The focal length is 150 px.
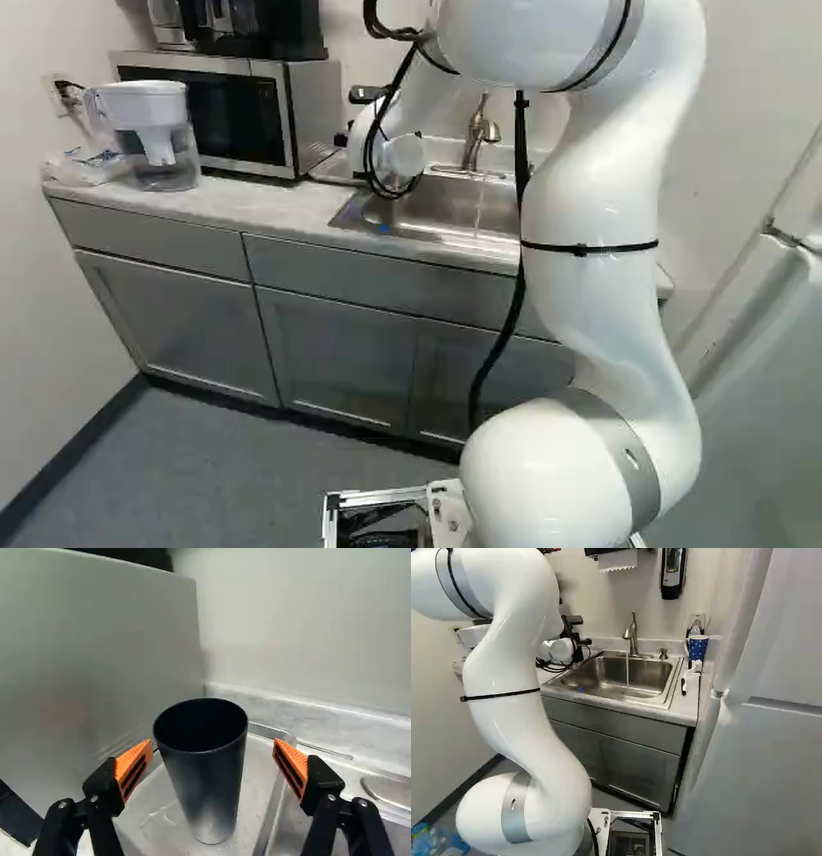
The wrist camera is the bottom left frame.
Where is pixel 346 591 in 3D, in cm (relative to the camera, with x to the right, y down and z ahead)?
(21.8, -19.0, 23.9)

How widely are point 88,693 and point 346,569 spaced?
0.413 m

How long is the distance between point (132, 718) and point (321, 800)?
24.9 cm

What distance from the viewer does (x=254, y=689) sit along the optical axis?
0.386 meters

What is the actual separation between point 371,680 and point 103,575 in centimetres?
43.5

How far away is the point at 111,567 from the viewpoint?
6.77 inches

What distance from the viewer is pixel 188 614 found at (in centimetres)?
29.3

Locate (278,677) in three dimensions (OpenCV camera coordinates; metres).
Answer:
(0.155, -0.071, 0.352)

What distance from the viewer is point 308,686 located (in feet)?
1.080

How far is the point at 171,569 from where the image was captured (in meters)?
0.270

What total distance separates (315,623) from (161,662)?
288mm

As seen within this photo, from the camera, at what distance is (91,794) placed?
100mm

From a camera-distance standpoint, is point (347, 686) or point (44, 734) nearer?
point (44, 734)

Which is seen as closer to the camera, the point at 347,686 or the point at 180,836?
the point at 180,836

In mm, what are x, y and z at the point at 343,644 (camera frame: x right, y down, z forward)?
(236, -115, 271)

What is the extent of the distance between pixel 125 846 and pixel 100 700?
19.0 cm

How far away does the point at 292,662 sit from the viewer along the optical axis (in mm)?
325

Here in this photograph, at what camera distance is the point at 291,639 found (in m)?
0.308

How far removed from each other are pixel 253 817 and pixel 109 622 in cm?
31.8

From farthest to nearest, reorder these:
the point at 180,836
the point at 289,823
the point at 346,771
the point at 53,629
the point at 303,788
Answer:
the point at 346,771, the point at 289,823, the point at 180,836, the point at 53,629, the point at 303,788

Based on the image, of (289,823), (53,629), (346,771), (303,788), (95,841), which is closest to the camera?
(95,841)

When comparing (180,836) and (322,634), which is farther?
(322,634)

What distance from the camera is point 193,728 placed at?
0.188 metres
